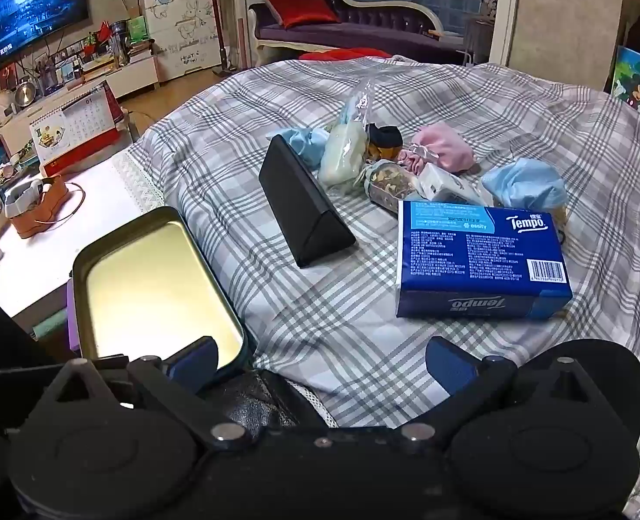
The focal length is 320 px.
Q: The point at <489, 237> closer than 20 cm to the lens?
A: No.
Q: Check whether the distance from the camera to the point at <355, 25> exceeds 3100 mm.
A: No.
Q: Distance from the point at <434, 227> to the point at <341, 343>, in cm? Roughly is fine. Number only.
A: 13
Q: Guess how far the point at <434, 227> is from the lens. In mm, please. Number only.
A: 262
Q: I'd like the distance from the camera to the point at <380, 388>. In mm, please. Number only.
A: 255
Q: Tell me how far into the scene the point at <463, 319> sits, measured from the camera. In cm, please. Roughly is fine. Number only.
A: 27
